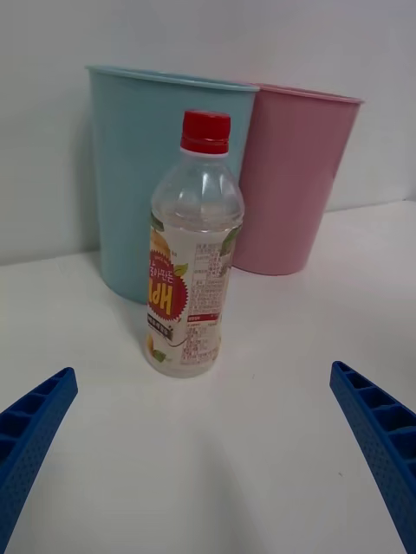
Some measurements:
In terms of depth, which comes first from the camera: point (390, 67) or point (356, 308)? point (356, 308)
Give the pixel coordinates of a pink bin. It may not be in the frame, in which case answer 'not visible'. (295, 173)
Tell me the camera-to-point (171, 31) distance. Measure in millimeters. approx. 387 millimetres
